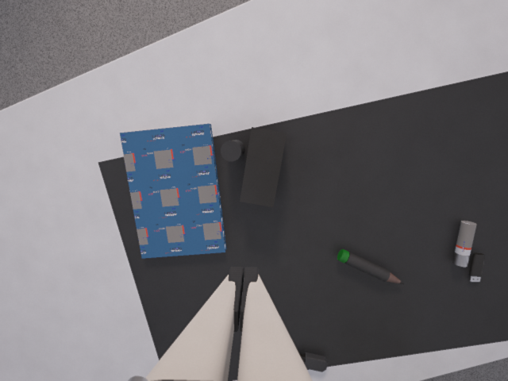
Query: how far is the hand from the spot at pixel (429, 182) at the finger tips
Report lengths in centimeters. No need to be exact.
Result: 39 cm.
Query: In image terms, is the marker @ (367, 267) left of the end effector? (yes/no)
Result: No.
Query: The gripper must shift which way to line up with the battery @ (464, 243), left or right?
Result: Right.
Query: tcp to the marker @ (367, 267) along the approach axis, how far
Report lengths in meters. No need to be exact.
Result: 0.28 m.
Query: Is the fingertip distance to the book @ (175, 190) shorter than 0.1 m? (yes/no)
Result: No.
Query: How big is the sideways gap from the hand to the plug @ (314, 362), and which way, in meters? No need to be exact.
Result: 0.10 m to the right.
